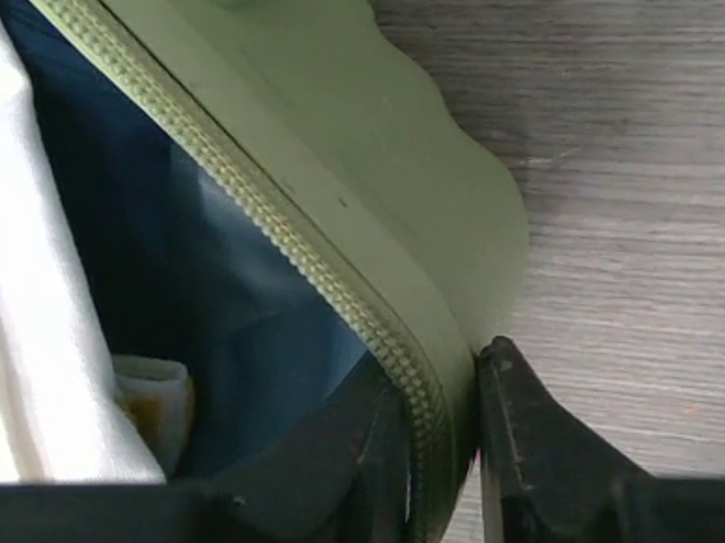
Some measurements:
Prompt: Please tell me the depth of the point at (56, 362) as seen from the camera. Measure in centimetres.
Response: 17.6

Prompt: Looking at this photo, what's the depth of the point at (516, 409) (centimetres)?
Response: 10.2

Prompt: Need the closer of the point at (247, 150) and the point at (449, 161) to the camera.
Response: point at (247, 150)

